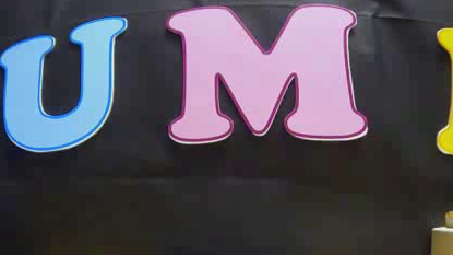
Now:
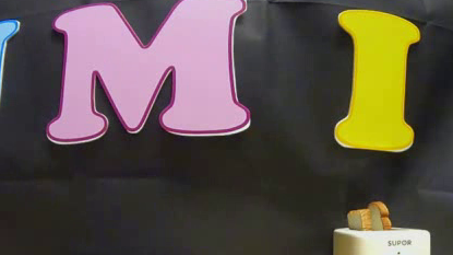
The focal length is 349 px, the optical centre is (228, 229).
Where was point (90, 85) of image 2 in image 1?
[213, 87]
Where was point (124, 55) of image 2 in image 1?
[246, 59]
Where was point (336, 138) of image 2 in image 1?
[438, 145]
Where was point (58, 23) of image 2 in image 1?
[172, 23]
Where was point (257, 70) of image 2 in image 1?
[370, 81]
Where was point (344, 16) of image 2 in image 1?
[442, 34]
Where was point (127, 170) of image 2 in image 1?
[245, 170]
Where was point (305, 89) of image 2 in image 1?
[411, 99]
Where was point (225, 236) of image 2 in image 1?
[341, 235]
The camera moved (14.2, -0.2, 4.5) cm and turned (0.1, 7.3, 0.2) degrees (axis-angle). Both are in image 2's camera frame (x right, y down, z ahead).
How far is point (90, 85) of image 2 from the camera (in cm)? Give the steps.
Same point in image 1: (213, 87)
Lens distortion: too large to triangulate
Estimated depth: about 54.9 cm
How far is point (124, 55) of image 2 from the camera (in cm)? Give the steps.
Same point in image 1: (246, 59)
Lens distortion: too large to triangulate
Estimated depth: about 53.6 cm
